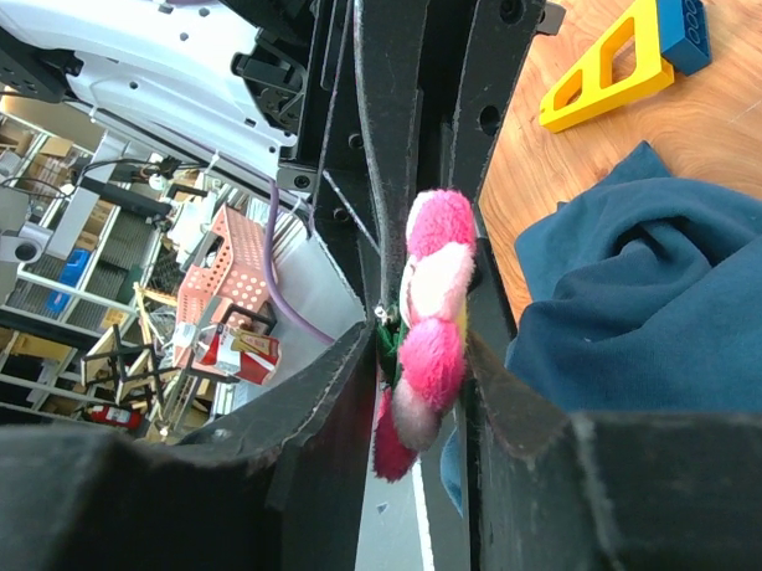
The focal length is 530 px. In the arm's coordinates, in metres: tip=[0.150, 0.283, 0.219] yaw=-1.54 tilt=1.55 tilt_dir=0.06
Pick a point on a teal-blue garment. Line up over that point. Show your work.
Teal-blue garment: at (729, 303)
Spot straight below the gripper: (734, 484)
Offset right in the picture ≈ 0.060 m
Offset up in the picture ≈ 0.019 m
Picture right, in the arm's axes = (cos(yaw), sin(yaw)) = (cos(-1.54), sin(-1.54)) = (0.031, -1.000)
Picture up, in the arm's axes = (-sin(yaw), cos(yaw)) = (1.000, 0.031)
Move = offset right · picture right + offset up · picture up = 0.060 · (0.031, -1.000) + 0.019 · (1.000, 0.031) = (0.021, -0.059) m
New position = tip + move = (0.150, 0.283) + (0.021, -0.059) = (0.171, 0.224) m
Distance to move = √(0.021² + (-0.059)²) = 0.063 m
Lined up already (within 0.02 m)? 0.063 ≥ 0.02, so no
